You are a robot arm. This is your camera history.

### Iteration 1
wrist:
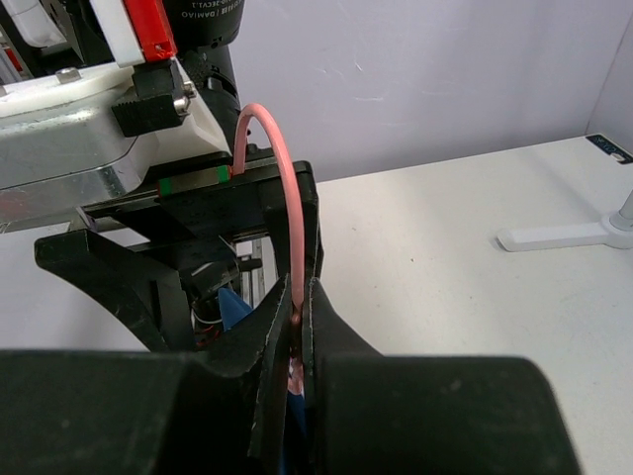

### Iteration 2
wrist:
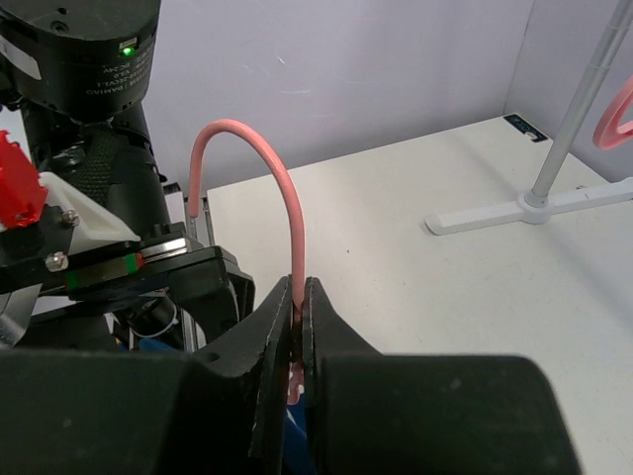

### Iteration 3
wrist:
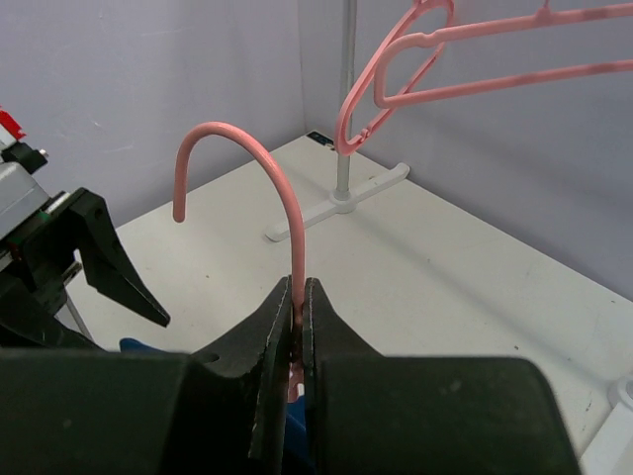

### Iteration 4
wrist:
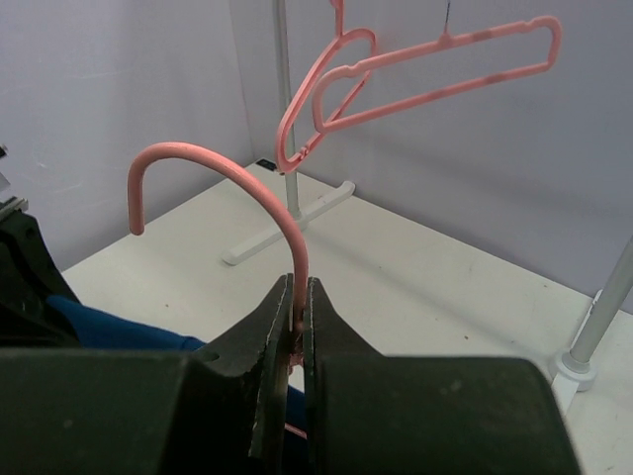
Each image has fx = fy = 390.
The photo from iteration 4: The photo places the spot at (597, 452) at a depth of 49.9 centimetres.
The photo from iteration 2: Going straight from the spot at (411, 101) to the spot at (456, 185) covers 21.5 centimetres.
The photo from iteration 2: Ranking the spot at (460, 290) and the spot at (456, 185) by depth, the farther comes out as the spot at (456, 185).
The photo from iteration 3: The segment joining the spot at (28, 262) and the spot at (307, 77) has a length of 85.2 centimetres.
